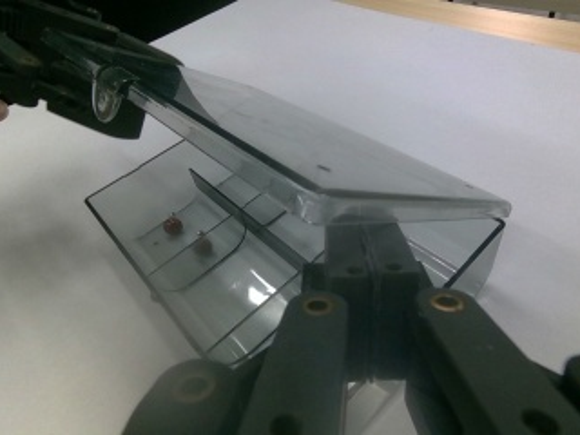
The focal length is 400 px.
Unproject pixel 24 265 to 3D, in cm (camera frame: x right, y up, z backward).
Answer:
(-17.2, -3.1, -27.1)

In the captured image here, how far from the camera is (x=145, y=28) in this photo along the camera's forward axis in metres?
0.698

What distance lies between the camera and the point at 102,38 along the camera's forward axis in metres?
0.228

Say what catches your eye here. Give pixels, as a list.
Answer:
- hinged lid [299, 153]

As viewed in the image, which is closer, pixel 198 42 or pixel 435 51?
pixel 435 51

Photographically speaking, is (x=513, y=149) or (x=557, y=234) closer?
(x=557, y=234)

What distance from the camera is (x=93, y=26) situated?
0.224m

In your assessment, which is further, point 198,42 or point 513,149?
point 198,42

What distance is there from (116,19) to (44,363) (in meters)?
0.639

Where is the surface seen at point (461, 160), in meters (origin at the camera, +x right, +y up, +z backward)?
(0.111, 0.037, -0.246)

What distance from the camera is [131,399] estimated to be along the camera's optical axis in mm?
189

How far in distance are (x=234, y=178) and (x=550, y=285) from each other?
202 mm

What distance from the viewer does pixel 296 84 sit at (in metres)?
0.359

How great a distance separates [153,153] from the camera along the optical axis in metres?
0.331

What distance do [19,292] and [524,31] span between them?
487 millimetres

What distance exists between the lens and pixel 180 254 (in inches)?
9.60

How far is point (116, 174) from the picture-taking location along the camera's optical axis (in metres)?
0.320

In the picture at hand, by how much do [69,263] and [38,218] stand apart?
0.216 feet
